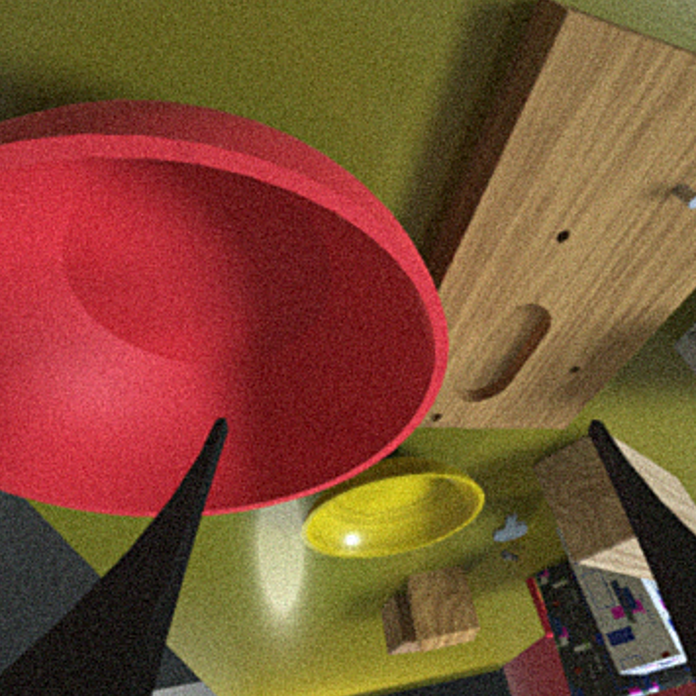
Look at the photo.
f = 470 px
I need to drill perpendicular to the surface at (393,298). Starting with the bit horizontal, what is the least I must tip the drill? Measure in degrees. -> ~29 degrees
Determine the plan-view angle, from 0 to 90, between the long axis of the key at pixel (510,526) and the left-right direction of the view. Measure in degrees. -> ~79 degrees
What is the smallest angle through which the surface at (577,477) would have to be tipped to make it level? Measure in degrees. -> ~90 degrees
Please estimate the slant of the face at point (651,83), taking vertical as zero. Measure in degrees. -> ~90 degrees
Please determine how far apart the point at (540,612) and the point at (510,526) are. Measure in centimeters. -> ~17.8cm
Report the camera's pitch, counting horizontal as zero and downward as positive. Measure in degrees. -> ~42 degrees
